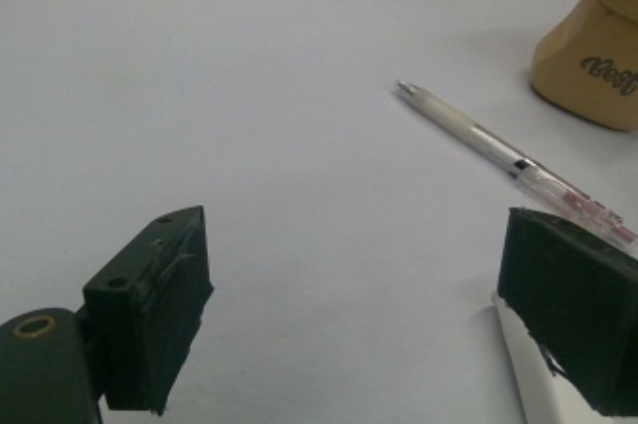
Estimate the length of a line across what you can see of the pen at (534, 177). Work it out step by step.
True size: about 14.5 cm
Edge pixels: (401, 89), (635, 245)
Apparent size = sqrt((635 - 401)^2 + (245 - 89)^2) = 281 px
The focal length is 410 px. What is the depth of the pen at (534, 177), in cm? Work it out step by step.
Distance from the camera = focal length * true size / apparent size = 410 * 14.5 / 281 = 21.2 cm
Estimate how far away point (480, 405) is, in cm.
14.4
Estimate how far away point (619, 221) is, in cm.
19.8
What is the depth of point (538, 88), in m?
0.266
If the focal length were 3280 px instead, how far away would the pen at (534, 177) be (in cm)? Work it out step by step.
Distance from the camera = focal length * true size / apparent size = 3280 * 14.5 / 281 = 169.3 cm
